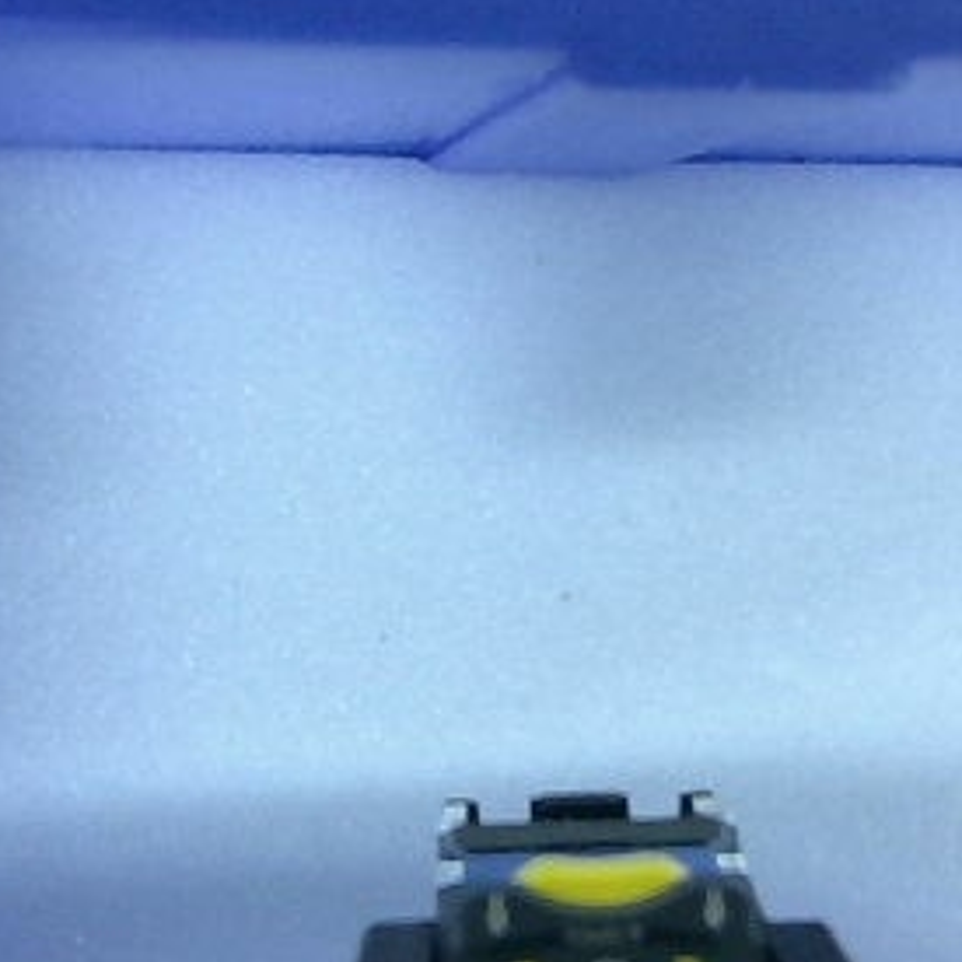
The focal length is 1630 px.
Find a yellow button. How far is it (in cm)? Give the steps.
Position in the image: (575, 879)
Opposite edges: (515, 881), (683, 881)
Apparent size = 683 - 515 = 168 px
Actual size ≈ 1.6 cm
Distance from the camera = focal length · actual size / apparent size = 1630 · 1.6 / 168 = 15.5 cm
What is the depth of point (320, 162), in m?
0.248
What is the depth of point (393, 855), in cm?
26.1
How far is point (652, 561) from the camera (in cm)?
26.2
